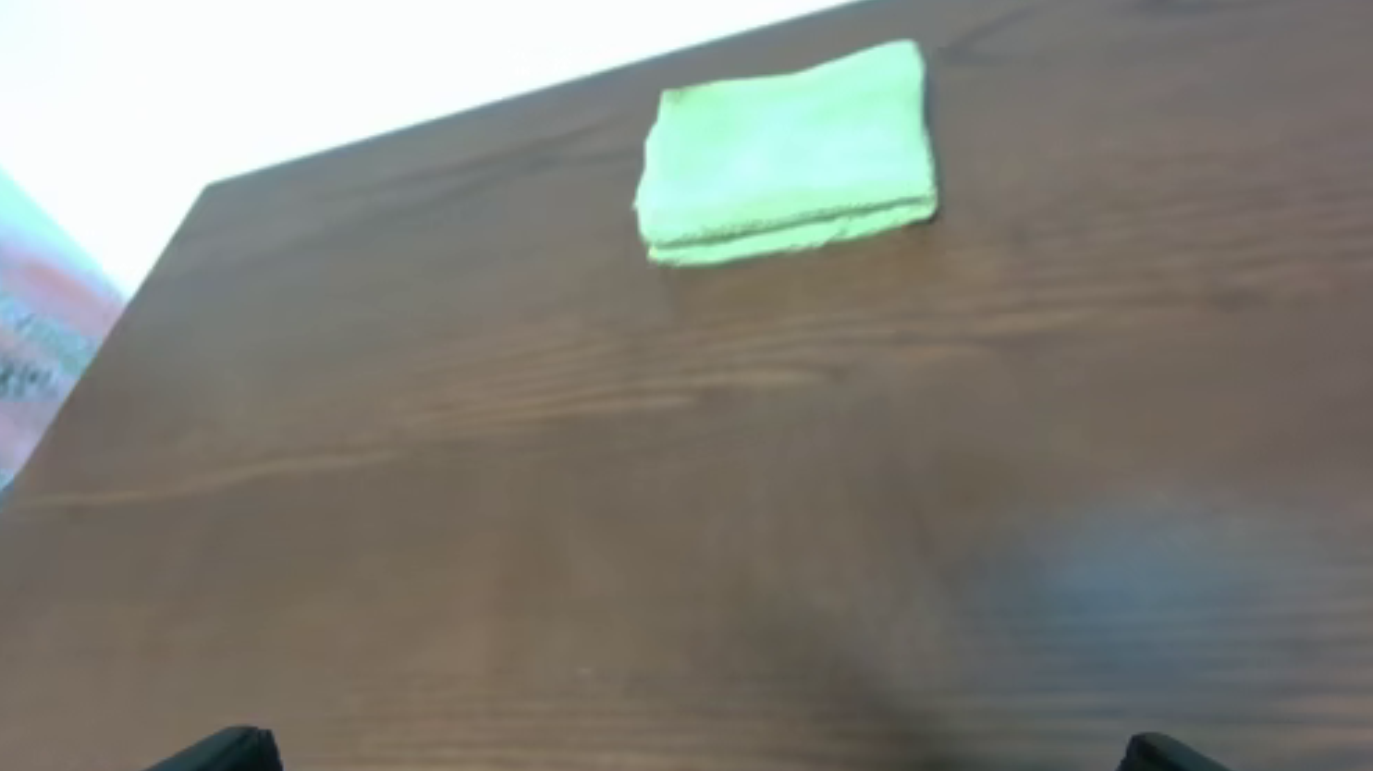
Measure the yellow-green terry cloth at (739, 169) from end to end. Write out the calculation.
Real size ≈ 15.3 cm
Edges: (640, 191), (924, 129)
Apparent size = √((924 - 640)² + (191 - 129)²) = 291 px
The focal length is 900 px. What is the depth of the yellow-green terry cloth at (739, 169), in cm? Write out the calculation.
Depth = focal length · real size / apparent size = 900 · 15.3 / 291 = 47.3 cm
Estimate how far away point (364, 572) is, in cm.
42.4
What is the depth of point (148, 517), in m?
0.502
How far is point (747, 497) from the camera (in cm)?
38.0
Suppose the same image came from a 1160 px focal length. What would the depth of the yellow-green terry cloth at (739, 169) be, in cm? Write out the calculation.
Depth = focal length · real size / apparent size = 1160 · 15.3 / 291 = 61.0 cm
